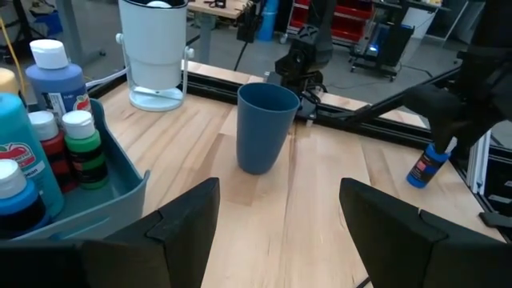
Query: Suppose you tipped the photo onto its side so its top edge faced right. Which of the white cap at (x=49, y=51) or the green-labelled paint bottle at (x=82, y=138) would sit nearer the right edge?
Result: the white cap
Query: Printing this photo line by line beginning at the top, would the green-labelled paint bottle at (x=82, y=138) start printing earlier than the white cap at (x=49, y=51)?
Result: no
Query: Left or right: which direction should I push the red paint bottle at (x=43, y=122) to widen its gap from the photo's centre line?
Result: left
